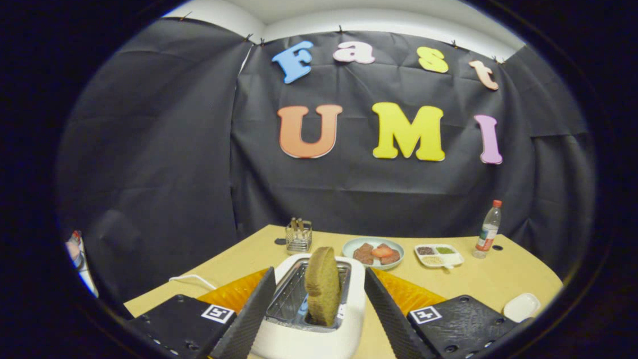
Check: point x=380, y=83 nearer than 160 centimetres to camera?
Yes.
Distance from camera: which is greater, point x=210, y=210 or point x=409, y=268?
Point x=210, y=210.
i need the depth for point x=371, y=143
80.7 centimetres.
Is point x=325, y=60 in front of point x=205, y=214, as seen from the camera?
No.
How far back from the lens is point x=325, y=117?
84.1 centimetres.
